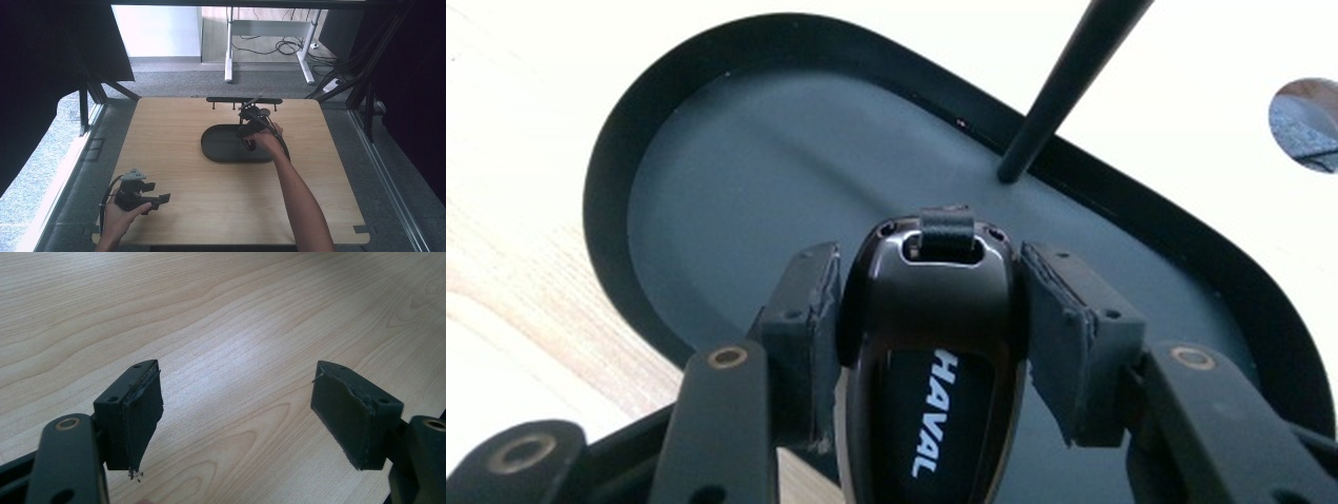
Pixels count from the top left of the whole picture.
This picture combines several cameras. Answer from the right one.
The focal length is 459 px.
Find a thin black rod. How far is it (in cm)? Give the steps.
Location: (1066, 88)
Opposite edges: (1049, 71), (1083, 96)
Apparent size = √((1083 − 1049)² + (96 − 71)²) = 42 px
True size ≈ 1.2 cm
Distance from the camera = focal length × true size / apparent size = 459 × 1.2 / 42 = 13.1 cm
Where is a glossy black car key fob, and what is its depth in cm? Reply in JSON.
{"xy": [935, 348], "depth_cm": 8.7}
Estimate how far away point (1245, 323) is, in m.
0.187
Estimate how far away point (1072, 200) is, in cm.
20.5
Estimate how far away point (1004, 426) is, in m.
0.089
